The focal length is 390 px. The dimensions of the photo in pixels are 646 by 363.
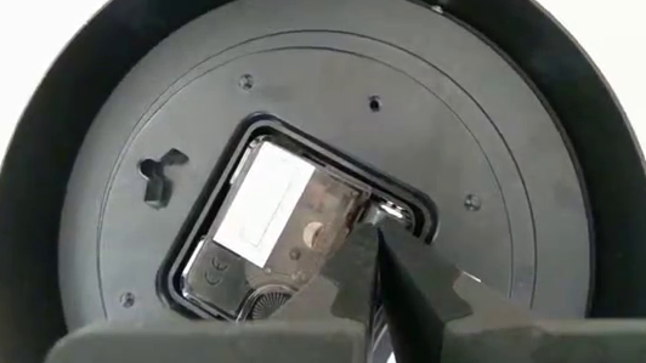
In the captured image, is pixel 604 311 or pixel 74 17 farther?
pixel 74 17

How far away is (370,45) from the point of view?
0.127 meters

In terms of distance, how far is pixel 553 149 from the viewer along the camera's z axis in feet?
0.408

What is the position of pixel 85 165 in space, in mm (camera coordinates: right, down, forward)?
(-80, -5, 137)

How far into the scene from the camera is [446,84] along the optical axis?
0.125 metres

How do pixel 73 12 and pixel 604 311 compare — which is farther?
pixel 73 12

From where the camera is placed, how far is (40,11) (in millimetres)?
161

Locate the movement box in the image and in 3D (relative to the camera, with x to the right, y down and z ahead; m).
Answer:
(275, 232), at (-0.014, 0.015, 0.120)

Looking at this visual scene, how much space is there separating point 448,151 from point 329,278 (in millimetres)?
69

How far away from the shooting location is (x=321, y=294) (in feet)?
0.217

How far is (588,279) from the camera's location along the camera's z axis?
117 millimetres

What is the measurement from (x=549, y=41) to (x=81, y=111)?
15.3 centimetres

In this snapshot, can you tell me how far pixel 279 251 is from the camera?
0.392ft

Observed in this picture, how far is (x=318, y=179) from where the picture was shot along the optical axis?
12.2 cm

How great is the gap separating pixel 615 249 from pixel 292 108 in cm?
11.1

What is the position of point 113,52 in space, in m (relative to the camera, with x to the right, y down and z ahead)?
(-0.067, -0.041, 0.129)
